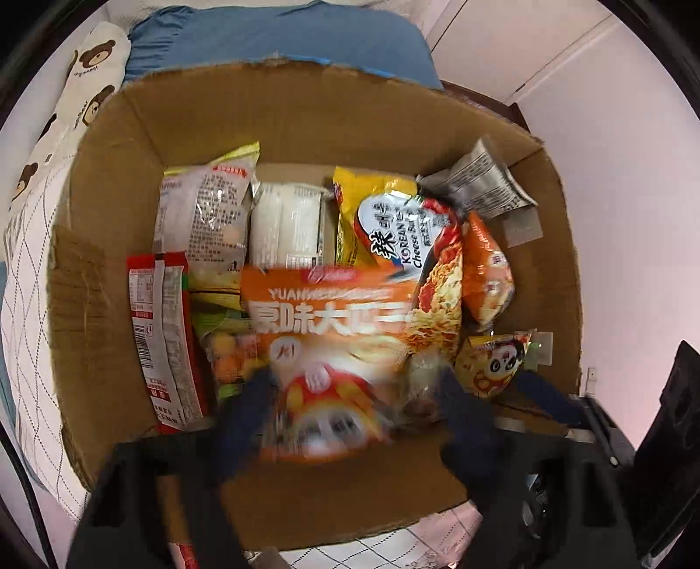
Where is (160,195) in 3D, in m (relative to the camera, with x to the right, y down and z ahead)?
(-0.130, -0.068, 0.139)

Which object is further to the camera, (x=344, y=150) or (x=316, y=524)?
(x=344, y=150)

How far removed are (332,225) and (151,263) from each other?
0.429 ft

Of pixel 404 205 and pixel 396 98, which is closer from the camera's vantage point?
pixel 396 98

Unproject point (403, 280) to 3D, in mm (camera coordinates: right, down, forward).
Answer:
(34, -11, 177)

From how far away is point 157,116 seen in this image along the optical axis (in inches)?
4.30

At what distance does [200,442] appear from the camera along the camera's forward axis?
65 mm

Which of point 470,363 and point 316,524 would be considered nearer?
point 316,524

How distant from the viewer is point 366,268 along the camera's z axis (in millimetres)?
174

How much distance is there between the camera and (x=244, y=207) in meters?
0.166

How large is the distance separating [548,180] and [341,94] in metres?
0.182

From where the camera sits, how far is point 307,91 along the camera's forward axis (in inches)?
4.94

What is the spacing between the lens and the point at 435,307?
187 mm

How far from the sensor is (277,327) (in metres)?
0.158

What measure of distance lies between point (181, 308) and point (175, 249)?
0.036 m

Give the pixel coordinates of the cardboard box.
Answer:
[101,307]

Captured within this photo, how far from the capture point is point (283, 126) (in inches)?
6.10

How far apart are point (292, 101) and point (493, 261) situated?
0.183 meters
